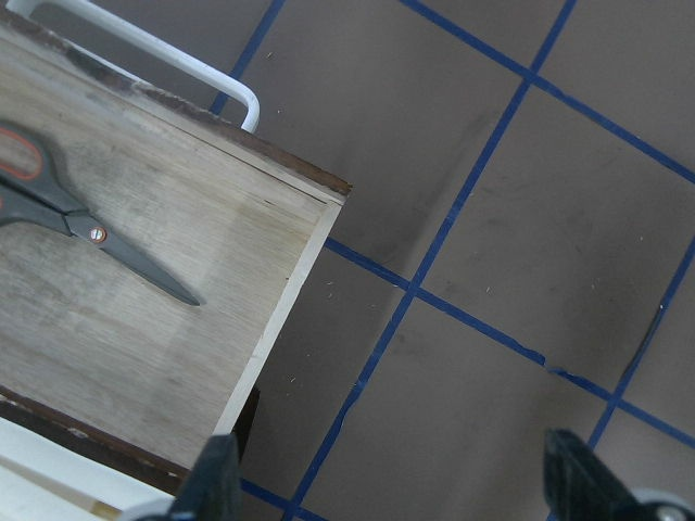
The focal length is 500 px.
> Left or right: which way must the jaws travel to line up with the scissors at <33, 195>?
It's left for the scissors at <33, 195>.
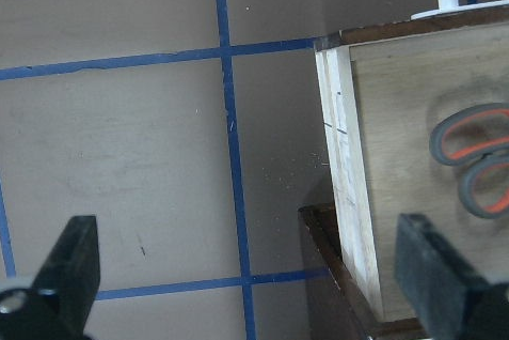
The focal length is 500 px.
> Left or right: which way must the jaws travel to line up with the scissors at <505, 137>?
It's right for the scissors at <505, 137>.
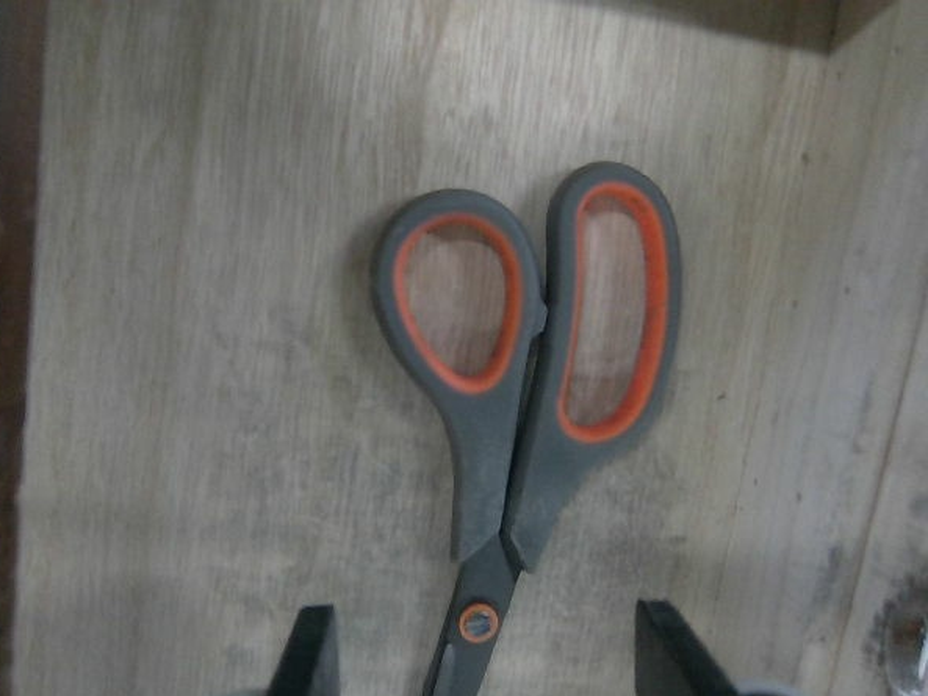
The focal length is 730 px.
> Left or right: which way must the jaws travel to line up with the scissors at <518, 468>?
It's right for the scissors at <518, 468>.
